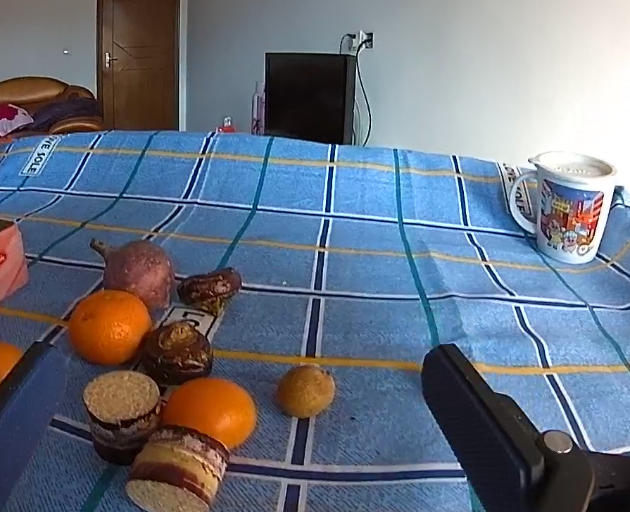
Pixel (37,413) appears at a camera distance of 7.8 centimeters.
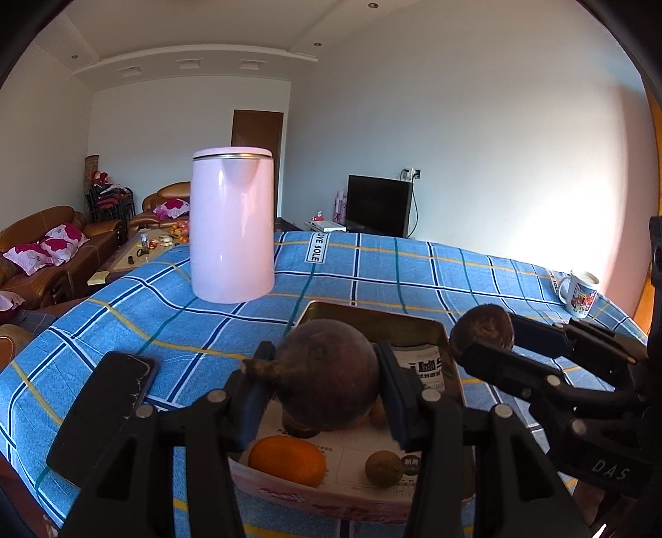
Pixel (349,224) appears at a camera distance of 225.4 centimeters.
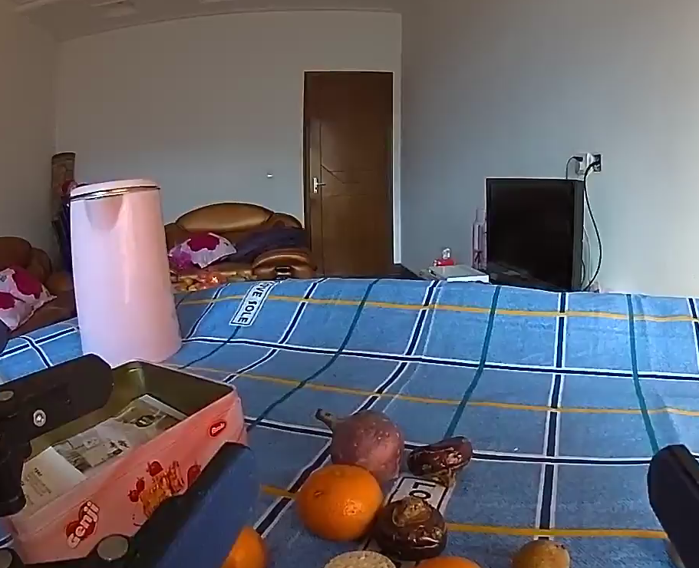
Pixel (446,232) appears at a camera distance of 341.3 centimeters.
